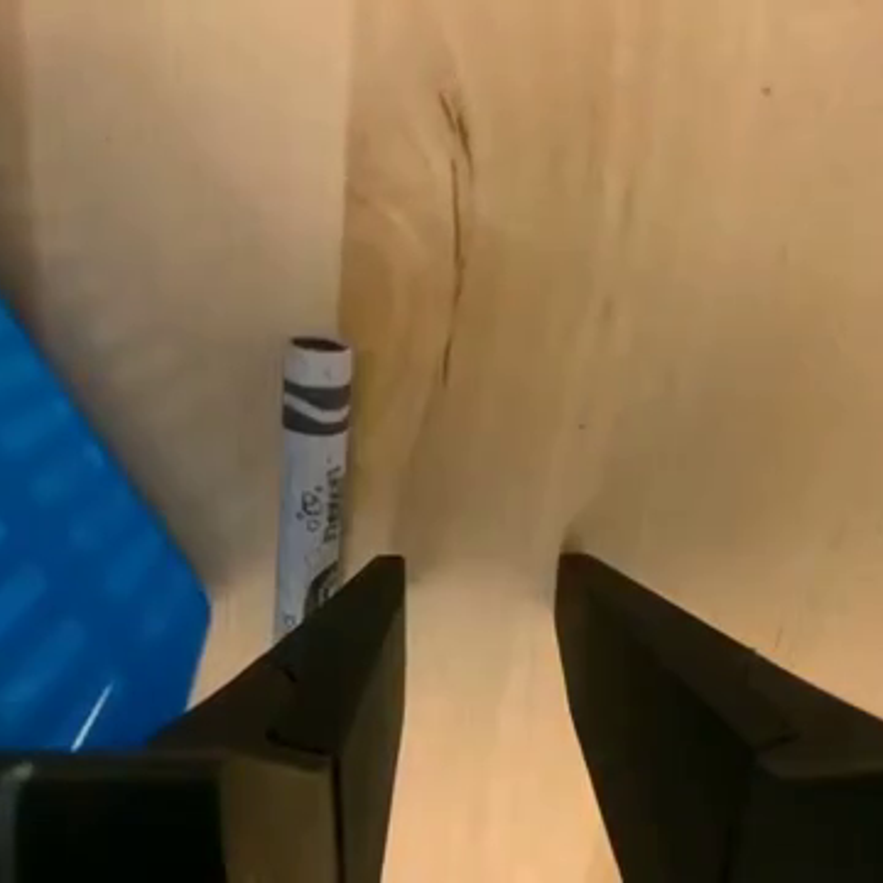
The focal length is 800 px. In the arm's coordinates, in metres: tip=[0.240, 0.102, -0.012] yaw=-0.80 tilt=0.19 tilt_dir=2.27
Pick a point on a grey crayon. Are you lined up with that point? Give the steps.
Grey crayon: pixel (312, 486)
Where the gripper would land: (495, 581)
Gap right in the picture ≈ -0.023 m
Gap up in the picture ≈ 0.015 m
Picture right, in the arm's axes = (cos(yaw), sin(yaw)) = (cos(-0.80), sin(-0.80)) = (0.697, -0.717)
Picture up, in the arm's axes = (-sin(yaw), cos(yaw)) = (0.717, 0.697)
Move = gap right × picture right + gap up × picture up = -0.023 × (0.697, -0.717) + 0.015 × (0.717, 0.697) = (-0.005, 0.027) m
New position = tip + move = (0.240, 0.102) + (-0.005, 0.027) = (0.235, 0.129) m
Length of the move = √((-0.005)² + 0.027²) = 0.027 m
Lined up (within 0.02 m)? 0.027 ≥ 0.02, so no
